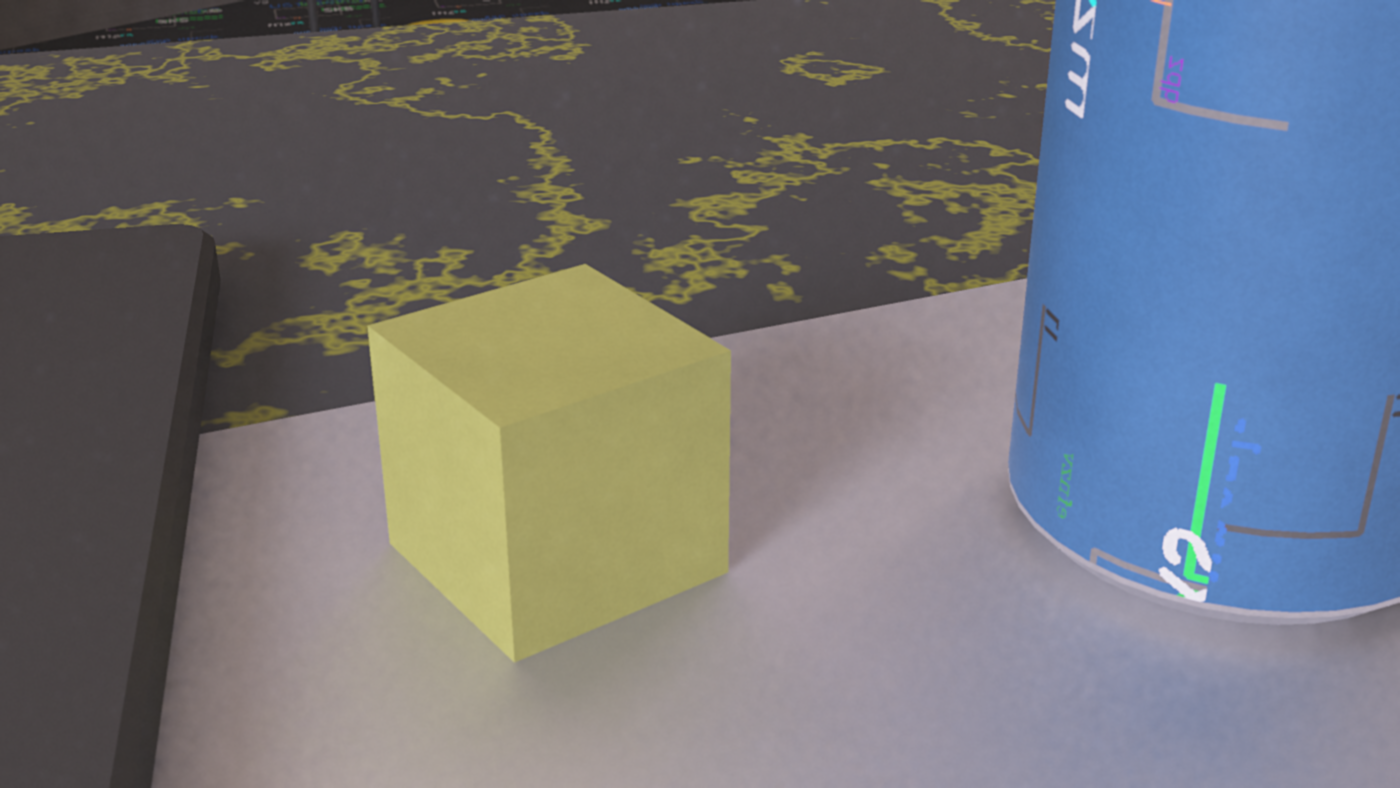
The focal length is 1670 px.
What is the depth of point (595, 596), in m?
0.226
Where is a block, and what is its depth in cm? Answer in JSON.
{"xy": [553, 454], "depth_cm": 21.1}
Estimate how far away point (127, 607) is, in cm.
21.2
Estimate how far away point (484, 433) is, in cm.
20.9
